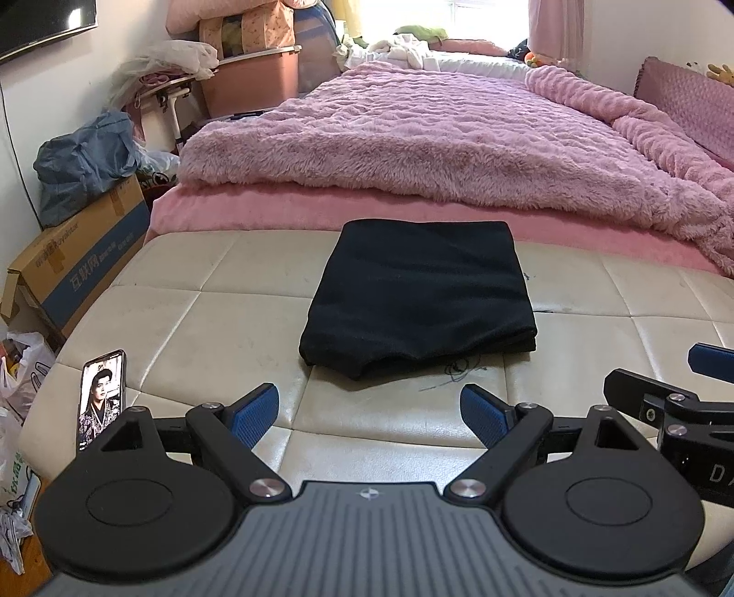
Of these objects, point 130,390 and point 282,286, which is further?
point 282,286

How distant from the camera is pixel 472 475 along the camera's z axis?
0.064 m

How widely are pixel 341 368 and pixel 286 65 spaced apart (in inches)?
74.94

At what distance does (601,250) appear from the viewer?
1.580 ft

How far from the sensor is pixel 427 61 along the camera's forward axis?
173.5cm

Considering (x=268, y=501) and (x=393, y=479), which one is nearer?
(x=268, y=501)

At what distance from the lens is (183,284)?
461 mm

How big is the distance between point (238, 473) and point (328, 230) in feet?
1.661

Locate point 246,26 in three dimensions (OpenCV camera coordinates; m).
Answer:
(-0.652, -1.497, 1.288)

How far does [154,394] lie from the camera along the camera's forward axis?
1.056ft

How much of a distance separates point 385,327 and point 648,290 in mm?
420

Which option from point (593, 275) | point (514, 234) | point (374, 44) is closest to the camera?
point (593, 275)

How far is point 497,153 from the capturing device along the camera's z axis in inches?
19.98

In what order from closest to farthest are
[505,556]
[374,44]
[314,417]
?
[505,556] < [314,417] < [374,44]

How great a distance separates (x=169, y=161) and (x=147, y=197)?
0.195 metres

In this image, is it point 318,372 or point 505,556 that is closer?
point 505,556

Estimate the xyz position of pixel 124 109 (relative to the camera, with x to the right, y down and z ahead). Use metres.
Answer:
(-1.100, -0.885, 1.054)

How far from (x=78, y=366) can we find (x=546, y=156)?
81.7 centimetres

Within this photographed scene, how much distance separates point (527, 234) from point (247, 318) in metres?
0.439

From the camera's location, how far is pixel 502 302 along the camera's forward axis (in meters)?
0.354

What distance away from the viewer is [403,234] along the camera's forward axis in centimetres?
45.0

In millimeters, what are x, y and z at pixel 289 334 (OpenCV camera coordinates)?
(-89, 32, 381)

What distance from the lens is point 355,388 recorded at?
1.065 feet
